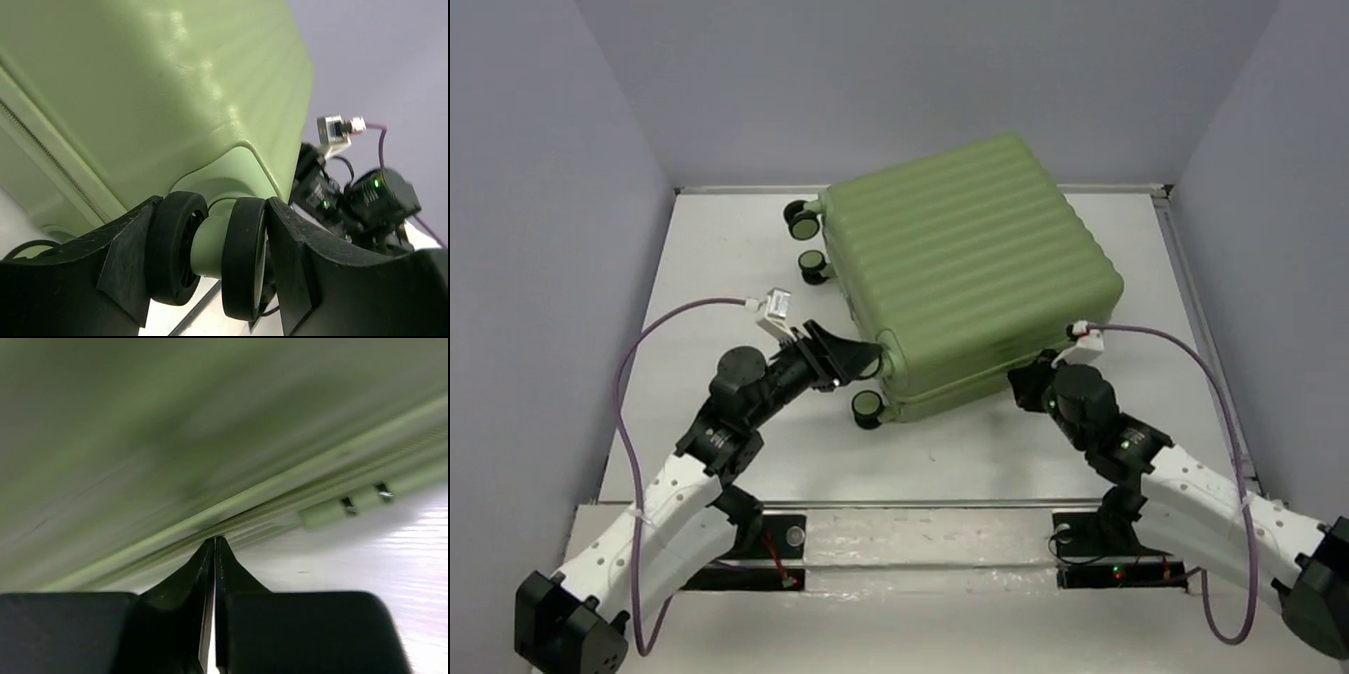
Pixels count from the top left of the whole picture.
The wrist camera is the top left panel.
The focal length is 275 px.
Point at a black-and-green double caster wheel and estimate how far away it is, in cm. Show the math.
Position in the image: (241, 255)
Opposite edges: (237, 318), (250, 197)
Size in the image = sqrt((250 - 237)**2 + (318 - 197)**2) = 122 px
Actual size ~ 5.1 cm
Depth = focal length * actual size / size in the image = 275 * 5.1 / 122 = 11.5 cm
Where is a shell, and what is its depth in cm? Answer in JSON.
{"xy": [154, 91], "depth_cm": 14.9}
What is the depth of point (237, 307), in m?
0.109
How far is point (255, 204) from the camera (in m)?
0.123
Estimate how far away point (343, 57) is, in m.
0.697
